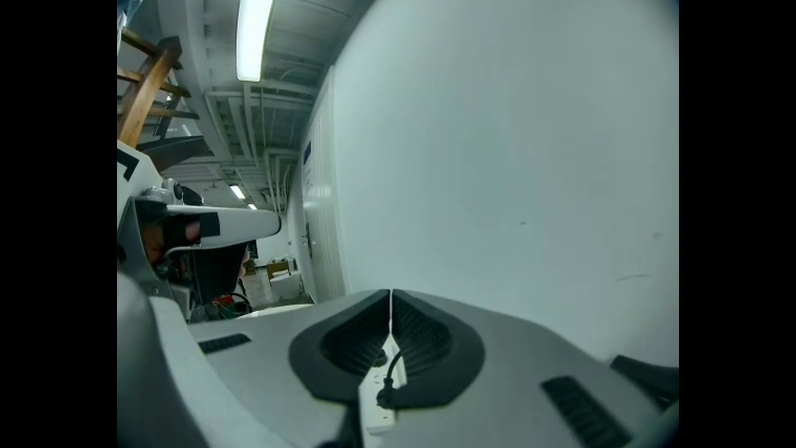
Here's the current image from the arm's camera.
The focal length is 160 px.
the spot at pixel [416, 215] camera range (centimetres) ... 34.8
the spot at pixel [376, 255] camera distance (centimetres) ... 49.2
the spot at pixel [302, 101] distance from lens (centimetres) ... 106.5
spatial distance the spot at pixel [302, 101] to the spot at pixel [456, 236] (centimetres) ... 169.1
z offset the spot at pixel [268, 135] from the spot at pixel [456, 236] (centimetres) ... 109.6
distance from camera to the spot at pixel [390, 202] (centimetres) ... 41.0
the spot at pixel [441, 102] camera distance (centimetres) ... 25.6
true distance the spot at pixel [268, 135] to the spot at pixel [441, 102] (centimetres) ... 211.4
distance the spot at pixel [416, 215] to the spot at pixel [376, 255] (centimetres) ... 21.7
